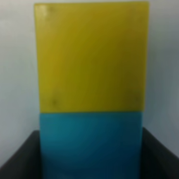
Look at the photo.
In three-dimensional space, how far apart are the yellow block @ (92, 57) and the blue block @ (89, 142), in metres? approximately 0.04 m
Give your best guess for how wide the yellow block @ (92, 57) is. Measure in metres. approximately 0.04 m
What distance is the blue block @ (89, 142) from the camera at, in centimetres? approximately 10 cm
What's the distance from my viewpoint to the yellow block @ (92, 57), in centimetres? approximately 10 cm
